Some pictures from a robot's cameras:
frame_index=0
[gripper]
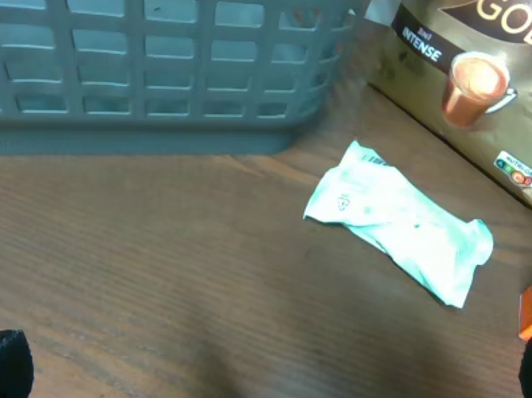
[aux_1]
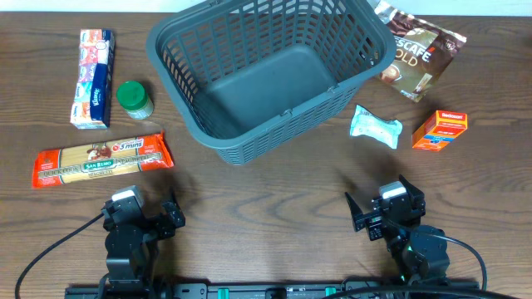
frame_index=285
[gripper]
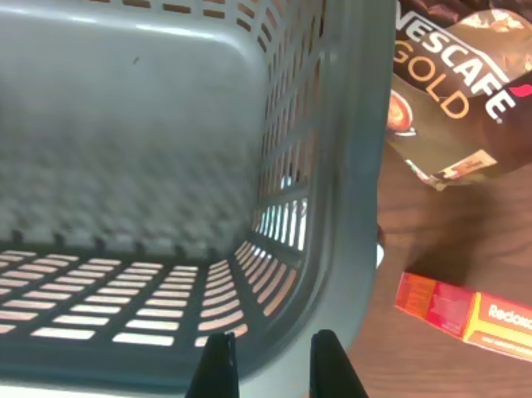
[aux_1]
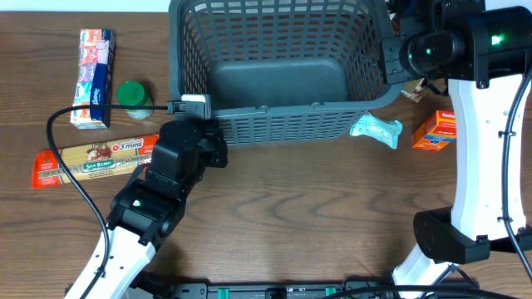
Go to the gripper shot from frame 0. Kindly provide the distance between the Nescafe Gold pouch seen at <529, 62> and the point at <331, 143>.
16.2 cm.
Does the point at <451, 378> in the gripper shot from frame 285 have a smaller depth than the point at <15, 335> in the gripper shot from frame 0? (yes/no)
No.
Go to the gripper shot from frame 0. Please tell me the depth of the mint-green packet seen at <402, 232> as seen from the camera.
28.1 cm.
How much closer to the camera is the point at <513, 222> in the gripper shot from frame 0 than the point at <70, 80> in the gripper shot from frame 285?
6.9 cm.
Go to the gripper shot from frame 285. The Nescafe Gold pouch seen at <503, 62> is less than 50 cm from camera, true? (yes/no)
Yes.
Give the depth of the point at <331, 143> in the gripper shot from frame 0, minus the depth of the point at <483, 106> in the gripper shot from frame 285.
4.9 cm.
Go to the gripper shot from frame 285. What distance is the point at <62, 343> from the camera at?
18.4 cm.
